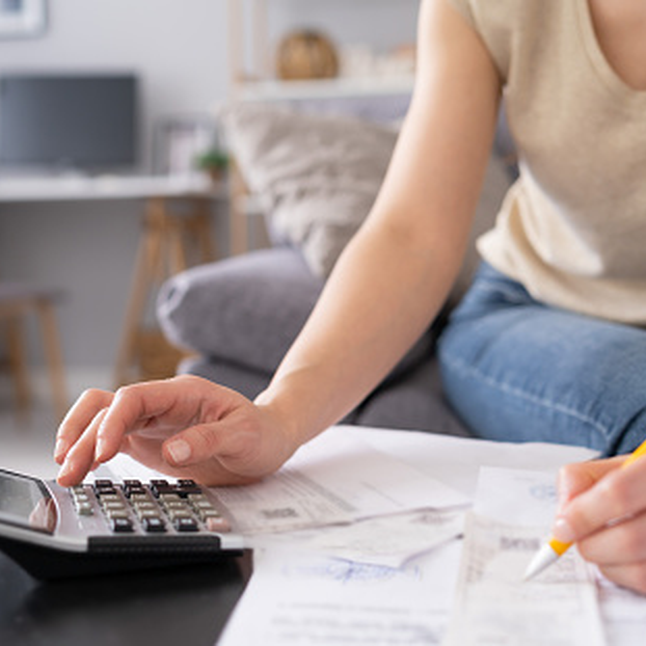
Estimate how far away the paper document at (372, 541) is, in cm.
51.5
